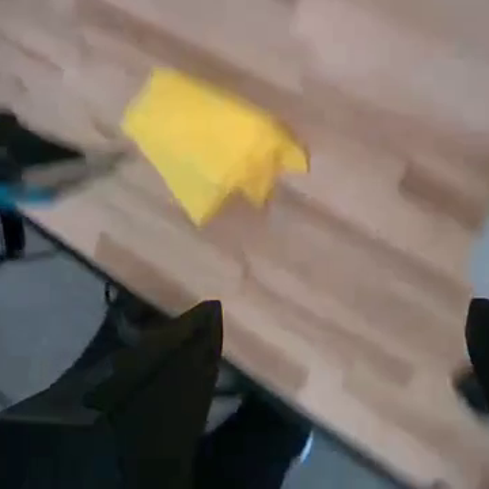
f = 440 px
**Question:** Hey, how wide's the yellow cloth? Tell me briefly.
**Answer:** For the yellow cloth, the width is 18.2 centimeters.

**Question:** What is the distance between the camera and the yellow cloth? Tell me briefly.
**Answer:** Seen from the camera, the yellow cloth lies at a depth of 44.6 centimeters.

